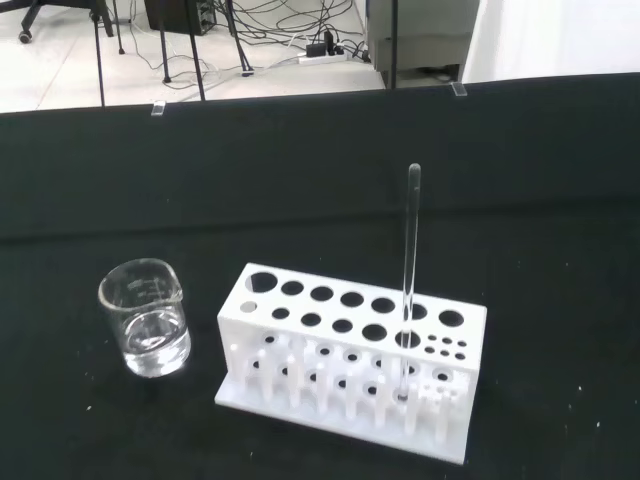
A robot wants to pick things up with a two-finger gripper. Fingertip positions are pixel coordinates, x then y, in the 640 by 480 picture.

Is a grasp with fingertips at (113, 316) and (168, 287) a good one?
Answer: No

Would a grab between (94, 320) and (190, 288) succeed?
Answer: Yes

